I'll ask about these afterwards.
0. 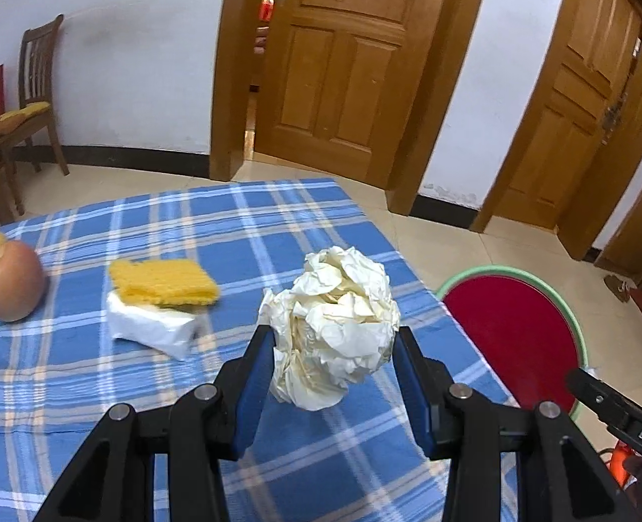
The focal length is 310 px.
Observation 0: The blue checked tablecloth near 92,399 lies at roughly 15.6 cm from the camera.
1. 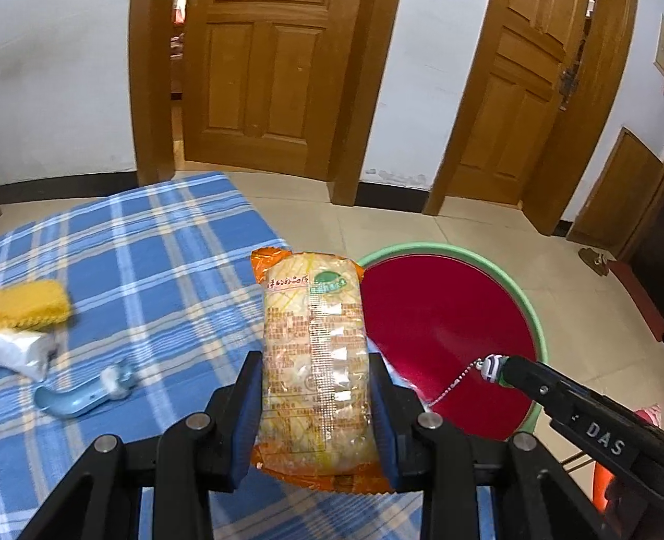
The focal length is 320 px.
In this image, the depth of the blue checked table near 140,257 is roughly 25.3 cm.
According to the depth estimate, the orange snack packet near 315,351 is 10.8 cm from the camera.
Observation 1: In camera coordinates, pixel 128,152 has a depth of 111.3 cm.
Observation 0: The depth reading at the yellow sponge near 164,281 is 20.4 cm.
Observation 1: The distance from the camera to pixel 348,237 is 127.6 cm.
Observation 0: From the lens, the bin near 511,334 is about 40.0 cm away.
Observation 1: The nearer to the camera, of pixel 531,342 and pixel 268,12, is pixel 531,342.
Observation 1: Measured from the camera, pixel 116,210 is 29.5 cm away.
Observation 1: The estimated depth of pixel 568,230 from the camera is 169.1 cm.
